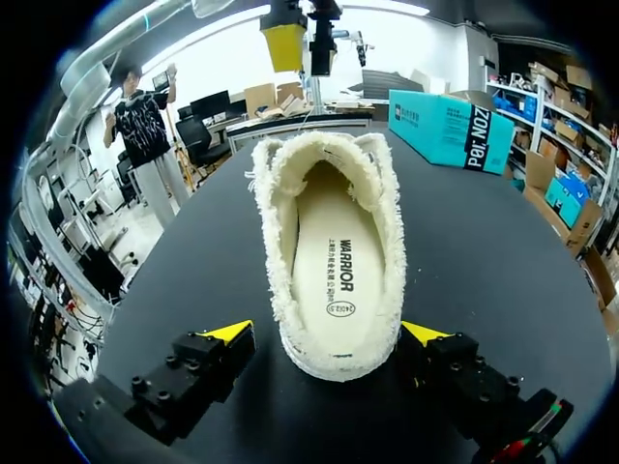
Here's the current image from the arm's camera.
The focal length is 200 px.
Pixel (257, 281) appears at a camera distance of 17.1 cm.
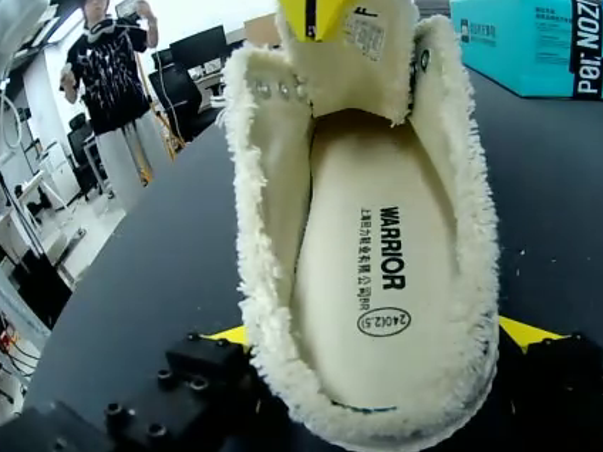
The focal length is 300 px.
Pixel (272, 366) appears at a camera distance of 7.1 cm.
